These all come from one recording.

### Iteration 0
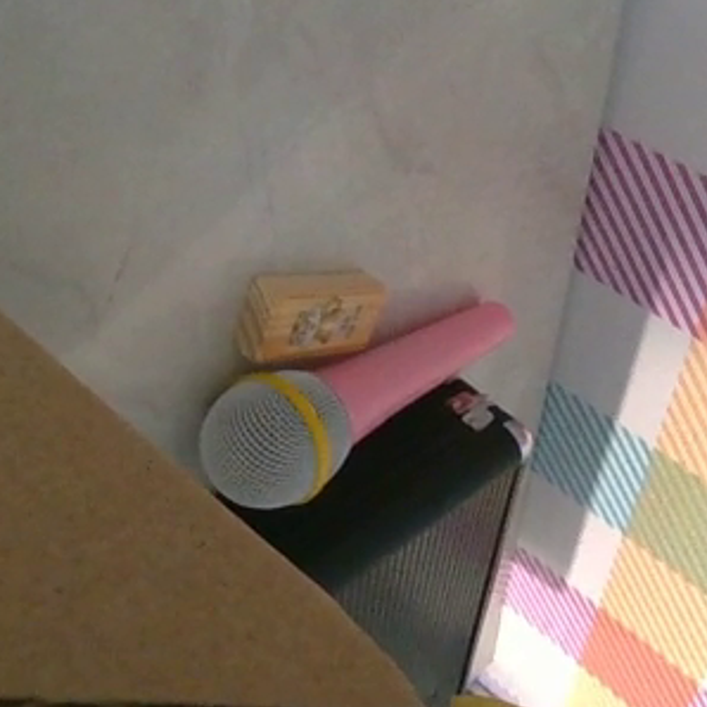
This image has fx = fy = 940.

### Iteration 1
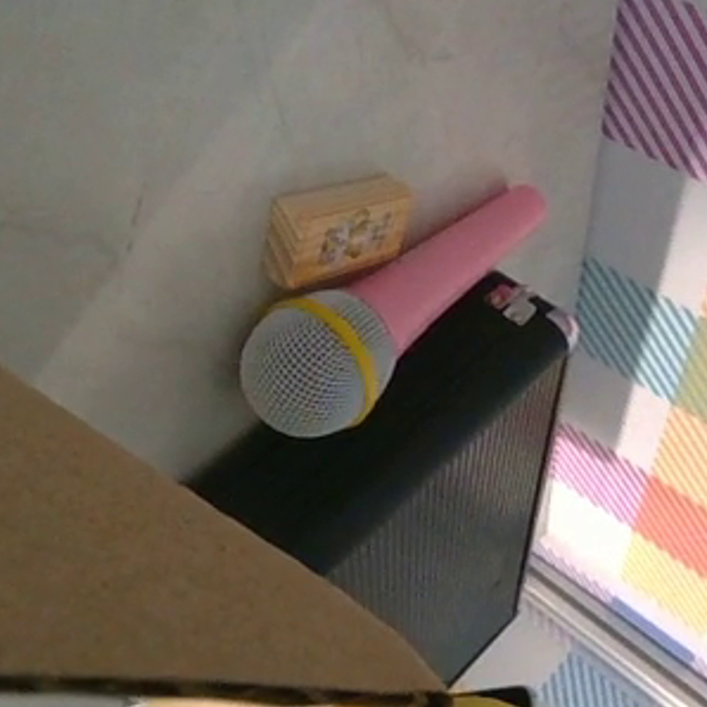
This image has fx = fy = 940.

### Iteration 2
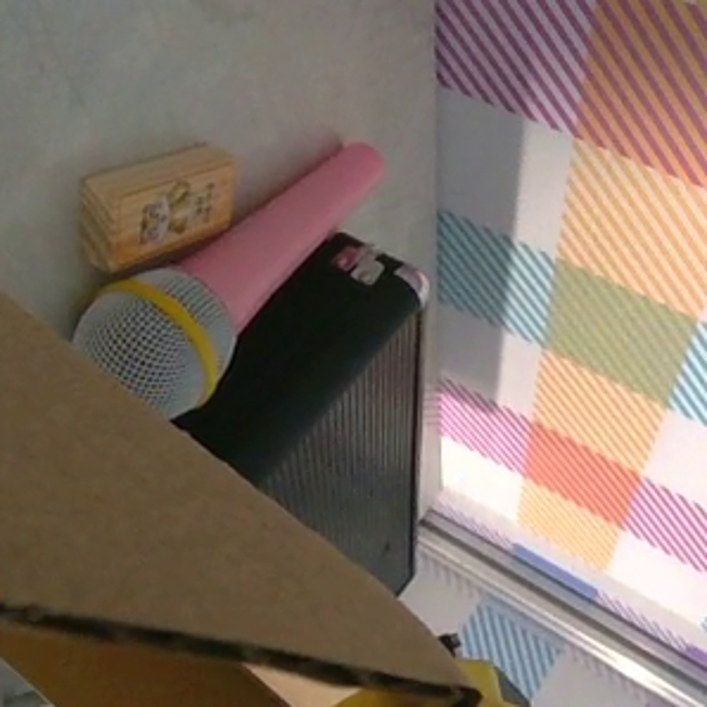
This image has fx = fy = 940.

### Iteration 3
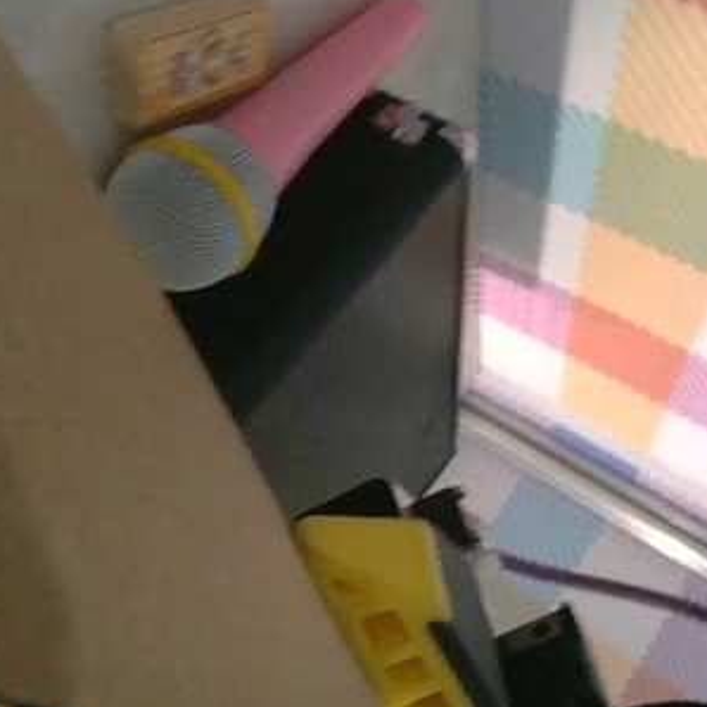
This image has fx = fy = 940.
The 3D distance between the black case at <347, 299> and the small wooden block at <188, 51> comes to 11 cm.
